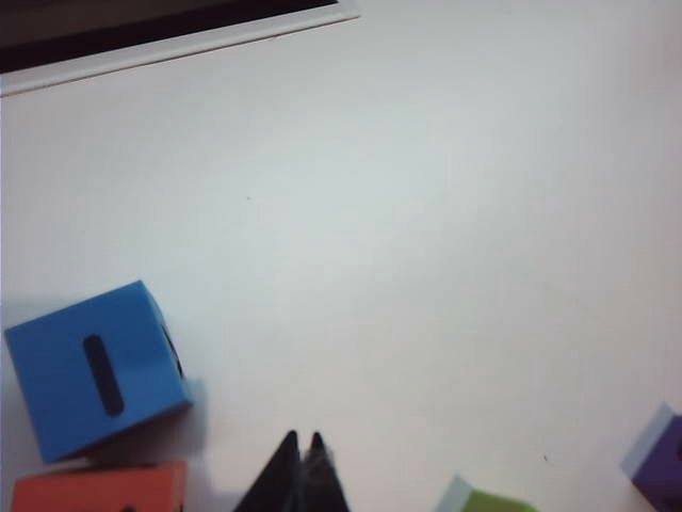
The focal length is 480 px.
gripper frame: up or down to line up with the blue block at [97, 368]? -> down
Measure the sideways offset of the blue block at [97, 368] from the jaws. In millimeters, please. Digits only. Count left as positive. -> 85
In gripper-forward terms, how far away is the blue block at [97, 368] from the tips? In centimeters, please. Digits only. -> 7.2
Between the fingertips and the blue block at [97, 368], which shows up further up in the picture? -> the blue block at [97, 368]
